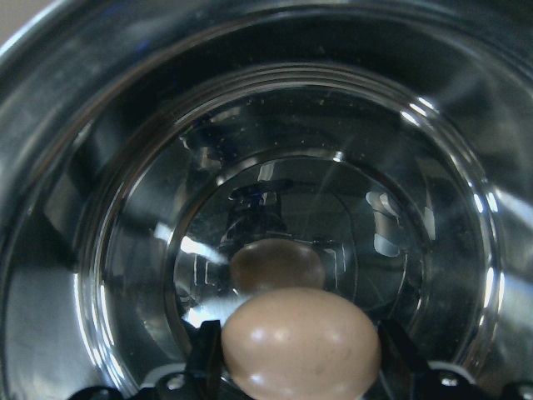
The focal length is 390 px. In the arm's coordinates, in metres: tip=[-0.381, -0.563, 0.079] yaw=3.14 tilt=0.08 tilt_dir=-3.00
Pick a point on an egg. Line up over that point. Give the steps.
Egg: pixel (298, 343)
Where the gripper would land: (298, 339)
Gap right in the image ≈ -0.005 m
Gap up in the image ≈ 0.015 m
Image right, in the arm's axes = (cos(yaw), sin(yaw)) = (cos(3.14), sin(3.14)) = (-1.000, 0.002)
Image up, in the arm's axes = (-sin(yaw), cos(yaw)) = (-0.002, -1.000)
Move = gap right · image right + gap up · image up = -0.005 · (-1.000, 0.002) + 0.015 · (-0.002, -1.000) = (0.005, -0.015) m
Goal = tip + move = (-0.381, -0.563) + (0.005, -0.015) = (-0.376, -0.578) m
Distance to move = √(0.005² + (-0.015)²) = 0.016 m
Lined up already (within 0.02 m)? 0.016 < 0.02, so yes
